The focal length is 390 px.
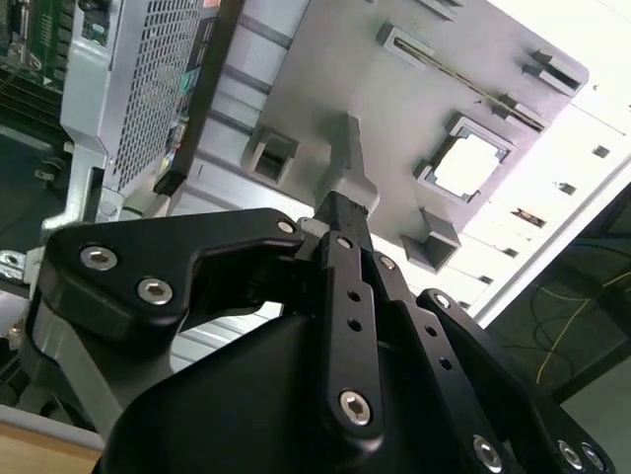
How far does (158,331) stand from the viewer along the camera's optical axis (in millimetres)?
68

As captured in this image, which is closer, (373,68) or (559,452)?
(559,452)

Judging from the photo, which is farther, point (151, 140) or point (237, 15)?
point (237, 15)

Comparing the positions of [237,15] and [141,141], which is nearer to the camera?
[141,141]

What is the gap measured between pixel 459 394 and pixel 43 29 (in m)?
0.364

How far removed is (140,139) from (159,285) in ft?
0.627

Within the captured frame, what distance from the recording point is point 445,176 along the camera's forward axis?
1.099 feet

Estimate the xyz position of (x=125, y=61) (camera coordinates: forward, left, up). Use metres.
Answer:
(0.169, 0.082, 0.075)

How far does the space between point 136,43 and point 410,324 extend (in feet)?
0.550

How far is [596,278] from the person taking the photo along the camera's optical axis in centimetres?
135.9

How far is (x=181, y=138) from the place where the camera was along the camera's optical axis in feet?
1.062

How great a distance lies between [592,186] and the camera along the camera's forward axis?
35.4cm

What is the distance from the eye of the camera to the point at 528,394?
91mm

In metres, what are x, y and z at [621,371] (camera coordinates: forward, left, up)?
(1.557, -1.240, -0.555)

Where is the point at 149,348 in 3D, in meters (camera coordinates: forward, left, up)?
(0.070, 0.030, -0.021)

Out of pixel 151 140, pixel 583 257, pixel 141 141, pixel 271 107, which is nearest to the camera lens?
pixel 141 141

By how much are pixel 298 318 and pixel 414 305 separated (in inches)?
1.31

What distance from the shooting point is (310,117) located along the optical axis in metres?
0.329

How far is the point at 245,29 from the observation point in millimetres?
300

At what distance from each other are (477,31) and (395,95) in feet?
0.241

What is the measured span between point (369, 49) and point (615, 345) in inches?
71.43

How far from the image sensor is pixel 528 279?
1.349 feet

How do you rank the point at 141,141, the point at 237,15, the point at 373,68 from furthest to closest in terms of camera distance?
the point at 373,68 > the point at 237,15 > the point at 141,141
